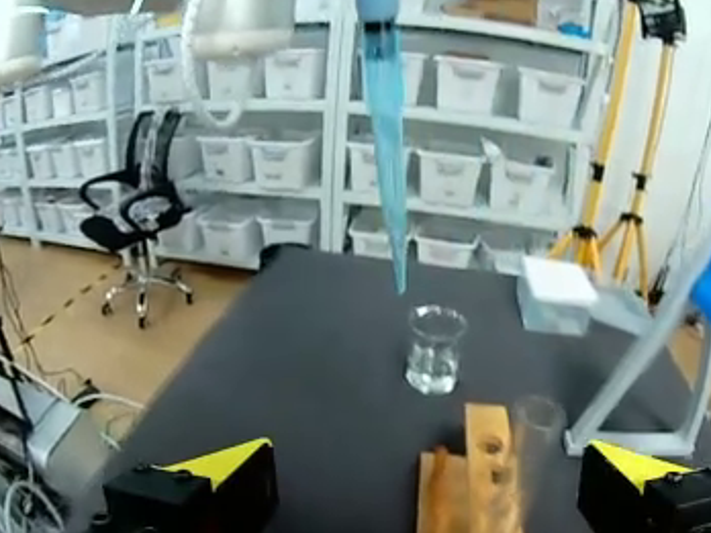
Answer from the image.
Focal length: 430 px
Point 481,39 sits 194 cm from the camera.
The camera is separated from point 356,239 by 213 cm.
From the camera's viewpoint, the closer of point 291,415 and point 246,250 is point 291,415.
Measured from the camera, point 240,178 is 208 cm away.
